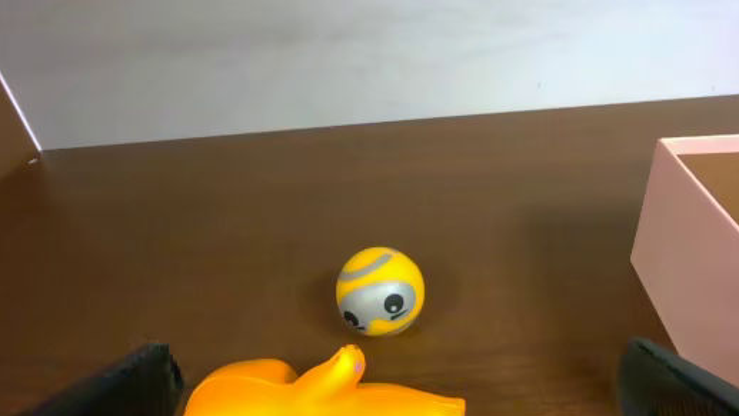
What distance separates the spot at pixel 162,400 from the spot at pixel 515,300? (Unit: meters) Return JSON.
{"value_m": 0.275}
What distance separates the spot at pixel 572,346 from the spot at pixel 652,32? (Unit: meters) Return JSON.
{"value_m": 0.441}
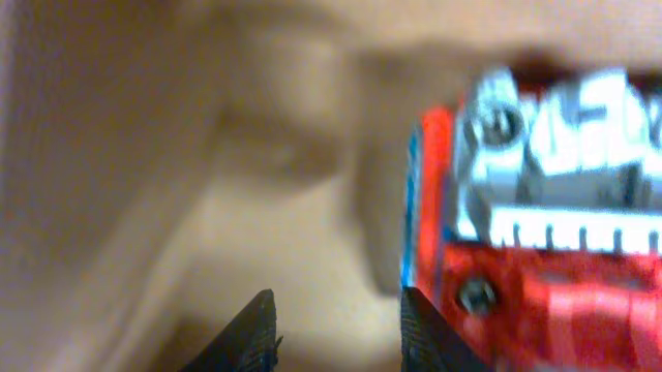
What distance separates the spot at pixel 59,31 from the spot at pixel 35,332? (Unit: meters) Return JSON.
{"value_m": 0.158}
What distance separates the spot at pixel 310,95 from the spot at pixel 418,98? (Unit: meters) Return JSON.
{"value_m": 0.046}
